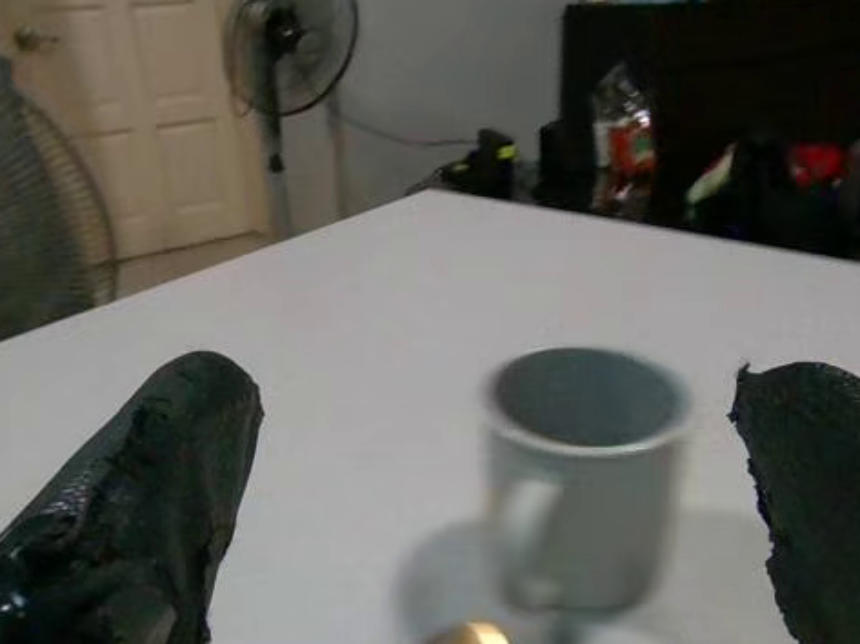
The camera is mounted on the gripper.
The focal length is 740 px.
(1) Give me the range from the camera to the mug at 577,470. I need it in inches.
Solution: 10
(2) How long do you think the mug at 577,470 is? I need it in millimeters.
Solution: 108
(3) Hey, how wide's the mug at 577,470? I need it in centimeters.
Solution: 7
